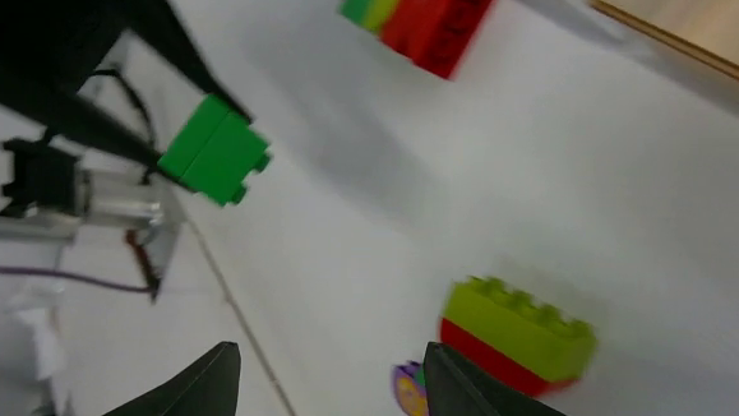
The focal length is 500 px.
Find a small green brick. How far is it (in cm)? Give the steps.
Location: (553, 347)
Edges: (452, 293), (587, 362)
Apparent size = √((587 − 452)² + (362 − 293)²) = 152 px
True size ≈ 6.8 cm
Depth = focal length × true size ÷ apparent size = 500 × 6.8 ÷ 152 = 22.4 cm
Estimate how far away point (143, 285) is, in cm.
62.8
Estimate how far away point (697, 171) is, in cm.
19.9
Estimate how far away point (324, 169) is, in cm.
37.5
